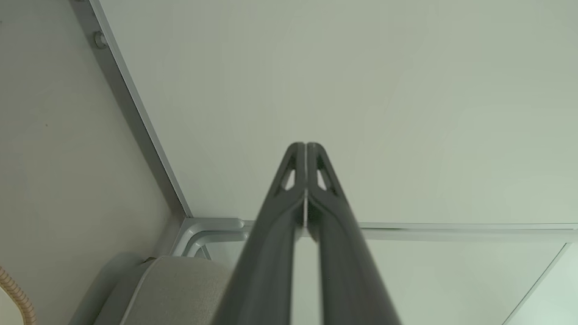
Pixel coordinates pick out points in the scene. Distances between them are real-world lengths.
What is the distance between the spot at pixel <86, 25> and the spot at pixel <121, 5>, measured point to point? approx. 13.6 centimeters
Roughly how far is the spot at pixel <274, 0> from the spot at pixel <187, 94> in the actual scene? approx. 28.1 centimeters
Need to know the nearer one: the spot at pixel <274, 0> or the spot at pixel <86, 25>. the spot at pixel <274, 0>
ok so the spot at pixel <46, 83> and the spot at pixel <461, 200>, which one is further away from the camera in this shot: the spot at pixel <461, 200>
